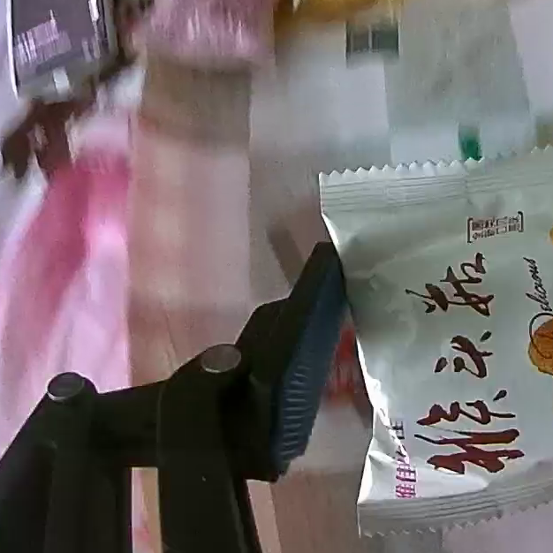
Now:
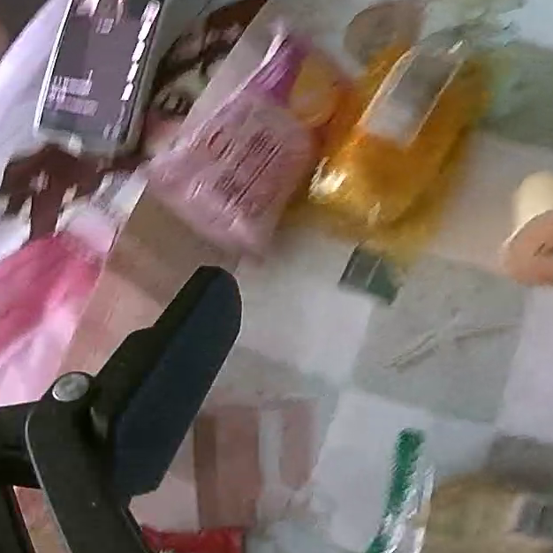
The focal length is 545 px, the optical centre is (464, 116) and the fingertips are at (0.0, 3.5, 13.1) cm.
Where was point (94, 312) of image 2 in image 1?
[143, 177]
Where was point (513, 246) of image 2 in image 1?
out of view
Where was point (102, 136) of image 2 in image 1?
[83, 56]
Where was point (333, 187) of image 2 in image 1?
out of view
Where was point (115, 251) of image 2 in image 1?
[140, 119]
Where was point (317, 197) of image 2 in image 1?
out of view
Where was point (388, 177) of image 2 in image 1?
out of view
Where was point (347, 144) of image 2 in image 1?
out of view
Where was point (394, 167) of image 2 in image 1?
out of view
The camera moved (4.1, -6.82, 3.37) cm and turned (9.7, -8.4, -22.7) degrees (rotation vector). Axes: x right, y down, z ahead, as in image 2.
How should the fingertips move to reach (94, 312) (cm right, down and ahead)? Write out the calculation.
Same point in image 1: (143, 177)
Lens distortion: too large to triangulate
Depth ~ 16.5 cm
Right of the camera ~ -14.3 cm
Down from the camera ~ 7.6 cm
From the fingertips = (right, down, depth) - fingertips = (-14.3, 7.6, 16.5) - (0.0, 3.5, 13.1) = (-14.3, 4.1, 3.4) cm
Between the fingers? no
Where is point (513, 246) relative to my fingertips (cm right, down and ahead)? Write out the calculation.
Same point in image 1: out of view, so can't triangulate
Depth ~ 20.7 cm
Right of the camera ~ 1.9 cm
Down from the camera ~ 5.1 cm
From the fingertips = (right, down, depth) - fingertips = (1.9, 5.1, 20.7) - (0.0, 3.5, 13.1) = (1.9, 1.6, 7.6) cm
Between the fingers? no
